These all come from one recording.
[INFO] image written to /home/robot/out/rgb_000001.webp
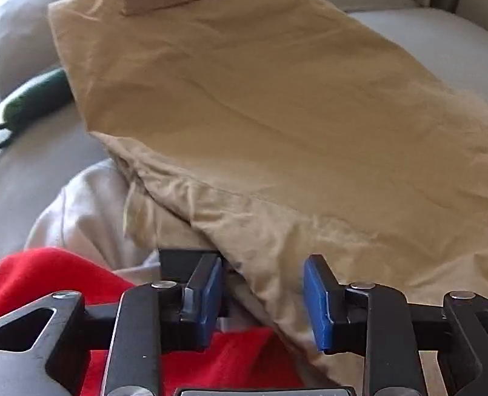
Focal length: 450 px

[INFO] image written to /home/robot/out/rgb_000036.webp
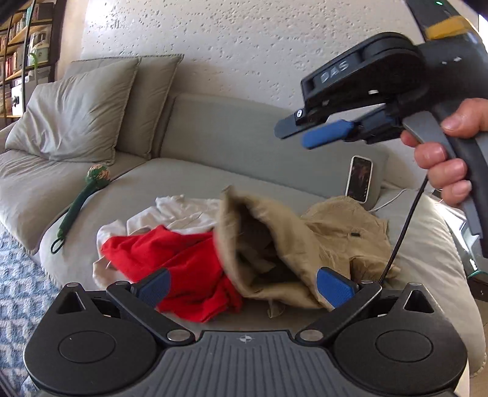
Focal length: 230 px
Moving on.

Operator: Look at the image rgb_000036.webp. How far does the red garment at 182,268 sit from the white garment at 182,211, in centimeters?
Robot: 22.5
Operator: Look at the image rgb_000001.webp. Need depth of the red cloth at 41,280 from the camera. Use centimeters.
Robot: 14.0
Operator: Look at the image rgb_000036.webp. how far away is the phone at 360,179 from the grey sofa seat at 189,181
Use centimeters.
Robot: 58.7
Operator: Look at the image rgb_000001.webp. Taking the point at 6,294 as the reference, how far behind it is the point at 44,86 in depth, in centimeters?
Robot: 17.8
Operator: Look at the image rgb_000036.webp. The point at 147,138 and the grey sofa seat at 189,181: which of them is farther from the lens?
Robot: point at 147,138
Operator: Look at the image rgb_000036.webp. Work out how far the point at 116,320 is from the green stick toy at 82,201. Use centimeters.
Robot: 57.0
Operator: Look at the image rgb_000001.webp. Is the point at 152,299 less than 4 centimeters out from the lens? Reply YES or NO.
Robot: NO
